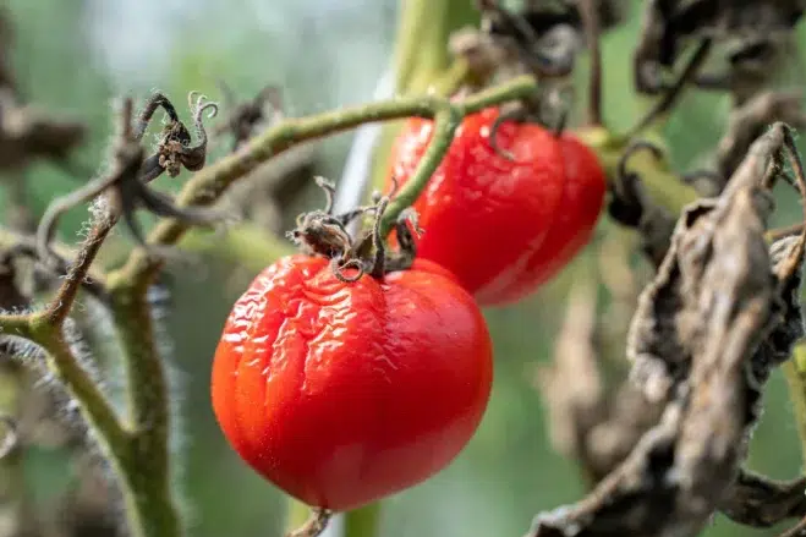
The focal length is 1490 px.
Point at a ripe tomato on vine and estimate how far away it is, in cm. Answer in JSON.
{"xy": [351, 371], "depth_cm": 24.7}
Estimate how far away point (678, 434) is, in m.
0.224
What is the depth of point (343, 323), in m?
0.250
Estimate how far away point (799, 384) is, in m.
0.282
